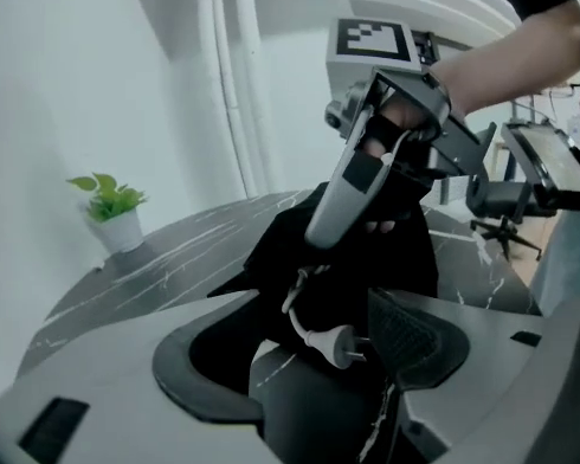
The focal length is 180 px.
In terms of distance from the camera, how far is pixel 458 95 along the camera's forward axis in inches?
3.43

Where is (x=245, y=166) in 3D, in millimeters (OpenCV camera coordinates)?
(-207, -293, 771)

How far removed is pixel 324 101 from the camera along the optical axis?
31.69 inches

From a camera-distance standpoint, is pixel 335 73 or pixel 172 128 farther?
pixel 172 128

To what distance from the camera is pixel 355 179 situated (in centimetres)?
10.9

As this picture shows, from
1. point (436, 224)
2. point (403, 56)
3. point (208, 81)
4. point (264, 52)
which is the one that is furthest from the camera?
point (264, 52)

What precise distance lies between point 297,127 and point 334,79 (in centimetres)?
87.6

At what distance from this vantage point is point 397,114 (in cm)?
9.8

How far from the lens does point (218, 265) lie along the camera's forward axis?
280mm

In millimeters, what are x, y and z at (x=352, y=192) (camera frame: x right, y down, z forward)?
(42, -26, 114)

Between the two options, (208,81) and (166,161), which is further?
(166,161)

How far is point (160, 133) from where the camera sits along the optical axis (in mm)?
666

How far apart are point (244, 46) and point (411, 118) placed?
874 mm

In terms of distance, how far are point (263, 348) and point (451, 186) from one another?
2019 mm

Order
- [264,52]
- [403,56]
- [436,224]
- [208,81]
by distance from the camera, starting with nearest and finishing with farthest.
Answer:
[403,56] → [436,224] → [208,81] → [264,52]

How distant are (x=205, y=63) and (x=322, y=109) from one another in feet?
2.07

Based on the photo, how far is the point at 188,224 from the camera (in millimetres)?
504

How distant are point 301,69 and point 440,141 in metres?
1.02

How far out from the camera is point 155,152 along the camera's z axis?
638 millimetres

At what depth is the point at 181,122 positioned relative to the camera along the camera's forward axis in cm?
79.3

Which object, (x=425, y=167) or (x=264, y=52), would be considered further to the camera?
(x=264, y=52)

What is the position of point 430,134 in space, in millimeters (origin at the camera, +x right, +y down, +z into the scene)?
(101, -68, 94)

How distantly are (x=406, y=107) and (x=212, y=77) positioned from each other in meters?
0.85
